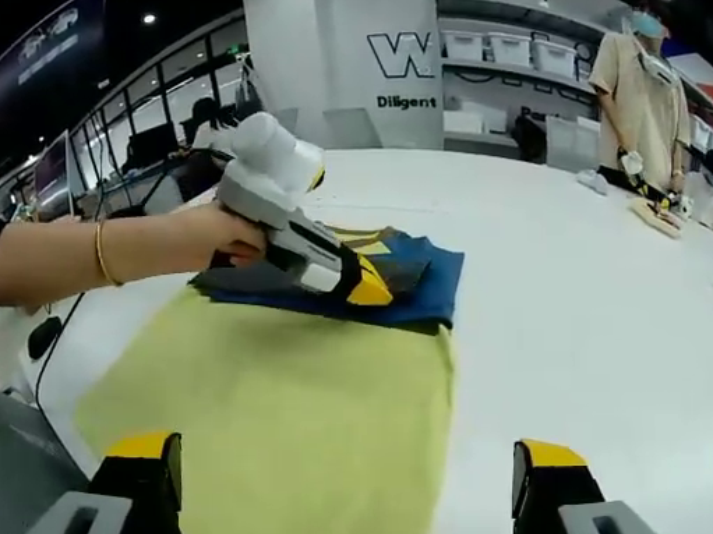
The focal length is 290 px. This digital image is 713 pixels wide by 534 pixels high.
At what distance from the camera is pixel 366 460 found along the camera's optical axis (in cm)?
16.7

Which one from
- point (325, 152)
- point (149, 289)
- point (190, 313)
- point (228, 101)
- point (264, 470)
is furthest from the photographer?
point (228, 101)

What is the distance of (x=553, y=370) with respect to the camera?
0.210 m

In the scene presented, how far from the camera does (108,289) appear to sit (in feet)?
1.341

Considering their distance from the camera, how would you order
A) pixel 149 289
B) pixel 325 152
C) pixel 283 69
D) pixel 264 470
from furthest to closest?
pixel 283 69 → pixel 325 152 → pixel 149 289 → pixel 264 470

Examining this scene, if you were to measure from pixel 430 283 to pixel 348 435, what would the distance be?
18.5cm

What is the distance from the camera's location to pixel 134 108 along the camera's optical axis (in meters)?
3.200

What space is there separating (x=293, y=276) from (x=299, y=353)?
2.86 inches

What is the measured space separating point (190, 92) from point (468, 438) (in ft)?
14.585

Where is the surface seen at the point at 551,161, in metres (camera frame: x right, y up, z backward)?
(1.214, 0.705, -1.465)

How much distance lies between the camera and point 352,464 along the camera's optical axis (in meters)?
0.165

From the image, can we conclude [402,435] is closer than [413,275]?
Yes

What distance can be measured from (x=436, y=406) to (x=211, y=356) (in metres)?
0.216

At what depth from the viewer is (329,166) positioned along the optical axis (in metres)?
0.871

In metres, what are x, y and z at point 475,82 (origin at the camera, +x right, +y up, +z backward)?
(1.022, 1.620, -2.032)

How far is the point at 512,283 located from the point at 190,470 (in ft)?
1.239

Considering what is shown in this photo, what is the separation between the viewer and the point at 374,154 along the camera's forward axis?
3.257ft

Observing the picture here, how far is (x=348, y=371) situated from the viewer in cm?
23.5

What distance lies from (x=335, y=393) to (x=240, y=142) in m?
0.205

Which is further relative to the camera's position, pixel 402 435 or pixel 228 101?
pixel 228 101

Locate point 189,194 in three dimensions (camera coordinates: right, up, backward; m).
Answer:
(-1.243, 0.590, -1.925)

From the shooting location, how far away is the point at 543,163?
5.194ft

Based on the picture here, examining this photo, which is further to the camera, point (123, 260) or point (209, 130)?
point (209, 130)
